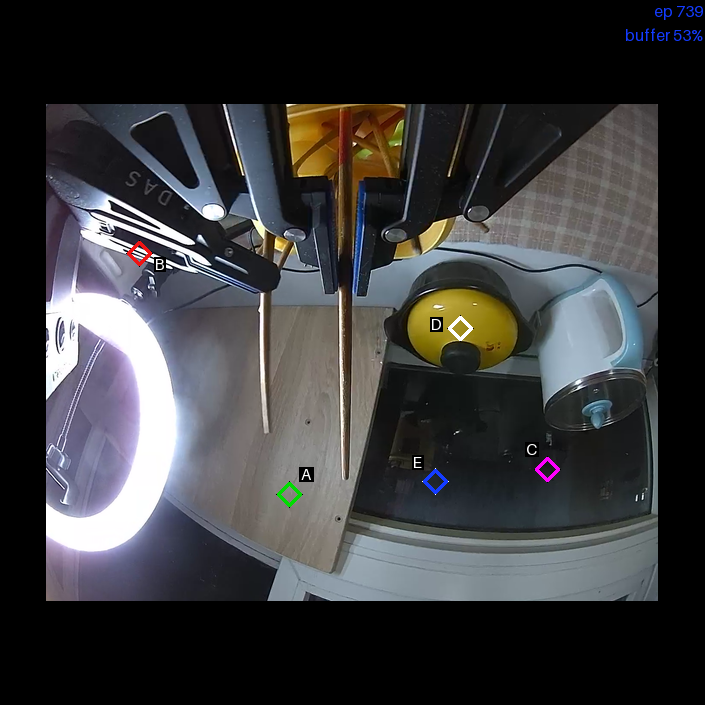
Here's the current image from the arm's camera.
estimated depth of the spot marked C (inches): 12.5
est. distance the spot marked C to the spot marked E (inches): 7.9
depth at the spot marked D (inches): 10.9
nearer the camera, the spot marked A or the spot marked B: spot marked B
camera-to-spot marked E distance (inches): 14.6
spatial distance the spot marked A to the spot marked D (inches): 12.0
